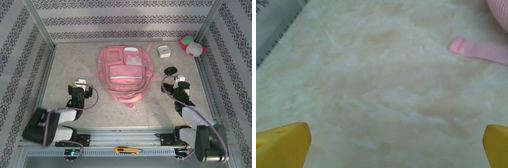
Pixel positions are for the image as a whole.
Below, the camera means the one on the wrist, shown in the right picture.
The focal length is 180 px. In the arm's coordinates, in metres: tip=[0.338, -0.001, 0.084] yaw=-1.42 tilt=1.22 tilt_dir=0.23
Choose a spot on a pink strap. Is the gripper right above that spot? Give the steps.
Pink strap: at (491, 52)
Where the gripper would land: (412, 166)
Gap right in the picture ≈ 0.098 m
Gap up in the picture ≈ 0.111 m
Picture right, in the arm's axes = (cos(yaw), sin(yaw)) = (cos(-1.42), sin(-1.42)) = (0.150, -0.989)
Picture up, in the arm's axes = (-sin(yaw), cos(yaw)) = (0.989, 0.150)
Move = gap right · picture right + gap up · picture up = 0.098 · (0.150, -0.989) + 0.111 · (0.989, 0.150) = (0.124, -0.080) m
Goal = tip + move = (0.338, -0.001) + (0.124, -0.080) = (0.462, -0.081) m
Length of the move = √(0.124² + (-0.080)²) = 0.148 m
Lined up (within 0.02 m)? 0.148 ≥ 0.02, so no
